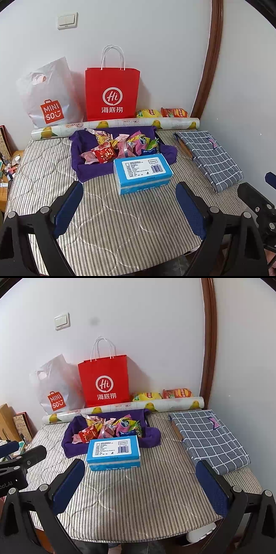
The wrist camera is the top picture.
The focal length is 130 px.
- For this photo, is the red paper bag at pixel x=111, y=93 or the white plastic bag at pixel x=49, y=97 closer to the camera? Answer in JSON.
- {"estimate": "white plastic bag"}
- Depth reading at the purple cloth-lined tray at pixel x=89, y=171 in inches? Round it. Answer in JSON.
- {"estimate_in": 14}
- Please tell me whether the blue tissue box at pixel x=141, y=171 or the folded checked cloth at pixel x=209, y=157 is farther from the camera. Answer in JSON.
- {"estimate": "folded checked cloth"}
